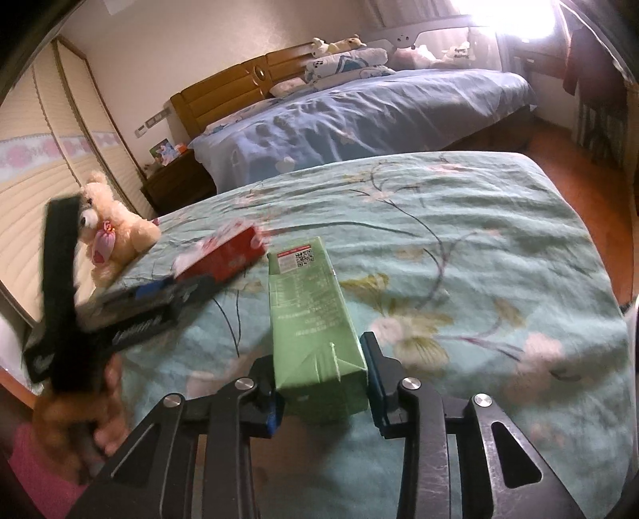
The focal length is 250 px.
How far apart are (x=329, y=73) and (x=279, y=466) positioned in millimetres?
1884

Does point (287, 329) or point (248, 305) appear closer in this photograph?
point (287, 329)

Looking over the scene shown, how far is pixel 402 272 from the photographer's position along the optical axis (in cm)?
16.0

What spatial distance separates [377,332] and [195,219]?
36.3 centimetres

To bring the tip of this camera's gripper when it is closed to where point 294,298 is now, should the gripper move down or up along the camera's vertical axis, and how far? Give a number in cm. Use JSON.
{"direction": "up", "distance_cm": 2.6}

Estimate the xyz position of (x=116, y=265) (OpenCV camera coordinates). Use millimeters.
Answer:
(-418, -17, 363)

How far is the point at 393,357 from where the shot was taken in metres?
0.123

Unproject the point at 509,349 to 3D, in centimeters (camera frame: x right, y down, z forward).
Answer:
(9.5, 3.9, 9.6)

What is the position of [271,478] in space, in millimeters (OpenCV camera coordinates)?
(-28, 107, 94)

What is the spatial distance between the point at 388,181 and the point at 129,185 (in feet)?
6.967

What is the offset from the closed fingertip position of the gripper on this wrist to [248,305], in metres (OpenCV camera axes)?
(-0.062, -0.012, 0.060)

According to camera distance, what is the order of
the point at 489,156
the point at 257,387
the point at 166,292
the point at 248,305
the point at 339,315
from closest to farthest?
the point at 257,387 → the point at 339,315 → the point at 166,292 → the point at 248,305 → the point at 489,156

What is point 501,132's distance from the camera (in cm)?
78.5

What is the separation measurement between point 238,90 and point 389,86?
6.691 feet

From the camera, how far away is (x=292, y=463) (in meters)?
0.098

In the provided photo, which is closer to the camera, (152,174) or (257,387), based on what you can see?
(257,387)

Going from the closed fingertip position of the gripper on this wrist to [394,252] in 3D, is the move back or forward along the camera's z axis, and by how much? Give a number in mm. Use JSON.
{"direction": "forward", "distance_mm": 46}

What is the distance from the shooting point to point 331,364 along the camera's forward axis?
7.9cm

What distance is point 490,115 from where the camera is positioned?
25.56 inches

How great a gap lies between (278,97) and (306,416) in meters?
2.541

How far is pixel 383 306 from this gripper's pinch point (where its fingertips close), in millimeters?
43

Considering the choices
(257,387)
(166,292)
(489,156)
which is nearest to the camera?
(257,387)

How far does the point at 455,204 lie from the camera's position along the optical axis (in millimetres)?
187

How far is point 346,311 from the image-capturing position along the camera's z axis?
9.7cm

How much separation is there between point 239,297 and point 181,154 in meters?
2.214

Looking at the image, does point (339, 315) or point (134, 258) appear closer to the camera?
point (339, 315)

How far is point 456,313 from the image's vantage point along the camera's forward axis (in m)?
0.126
